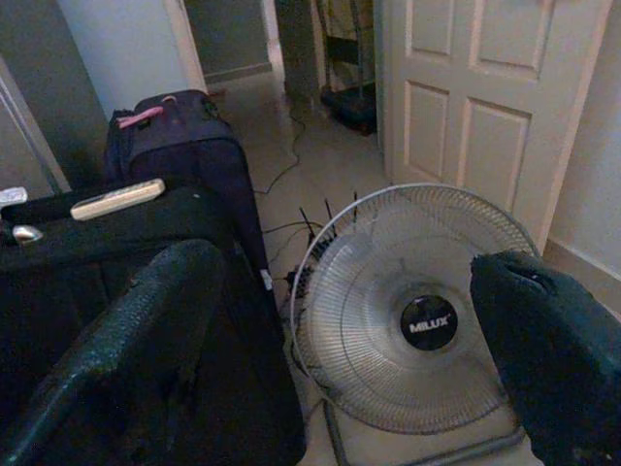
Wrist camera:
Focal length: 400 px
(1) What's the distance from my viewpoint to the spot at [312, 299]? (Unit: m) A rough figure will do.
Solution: 0.64m.
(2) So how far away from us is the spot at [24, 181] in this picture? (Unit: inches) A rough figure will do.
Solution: 26in.
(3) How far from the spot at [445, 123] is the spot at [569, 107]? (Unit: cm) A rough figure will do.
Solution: 38cm.
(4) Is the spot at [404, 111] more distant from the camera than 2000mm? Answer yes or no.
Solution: No.
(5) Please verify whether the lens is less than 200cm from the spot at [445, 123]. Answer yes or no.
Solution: Yes.
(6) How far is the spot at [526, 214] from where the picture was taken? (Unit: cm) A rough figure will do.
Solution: 101cm.
